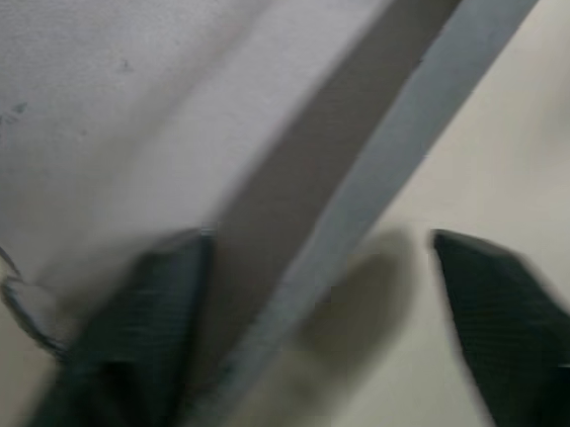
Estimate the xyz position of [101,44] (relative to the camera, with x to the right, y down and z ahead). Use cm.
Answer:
(-5.1, -4.7, 10.9)

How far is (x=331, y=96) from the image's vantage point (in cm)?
11.1

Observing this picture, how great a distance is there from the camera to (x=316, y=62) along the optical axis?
4.60 inches

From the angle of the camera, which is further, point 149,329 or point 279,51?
point 279,51

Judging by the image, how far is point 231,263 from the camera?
0.095 m

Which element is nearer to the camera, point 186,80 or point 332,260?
point 332,260

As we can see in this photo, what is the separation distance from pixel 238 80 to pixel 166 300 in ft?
0.228

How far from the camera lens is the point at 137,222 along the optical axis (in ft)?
0.336

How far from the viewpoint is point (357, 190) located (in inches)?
3.07

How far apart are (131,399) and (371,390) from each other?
0.073 metres

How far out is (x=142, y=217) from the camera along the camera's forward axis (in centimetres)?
10.3

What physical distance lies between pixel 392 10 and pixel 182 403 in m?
0.120

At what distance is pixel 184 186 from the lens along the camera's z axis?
106mm

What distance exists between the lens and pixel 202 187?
0.347 ft

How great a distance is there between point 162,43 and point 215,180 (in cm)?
4.3

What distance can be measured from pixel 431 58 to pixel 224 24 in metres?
0.063

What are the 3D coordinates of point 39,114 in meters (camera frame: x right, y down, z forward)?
(-0.065, -0.026, 0.104)

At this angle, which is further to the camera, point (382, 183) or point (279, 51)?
point (279, 51)

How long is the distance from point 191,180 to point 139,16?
0.163 feet

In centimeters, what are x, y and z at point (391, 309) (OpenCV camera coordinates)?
(3.1, 2.8, 11.7)

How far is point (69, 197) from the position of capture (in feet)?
0.330
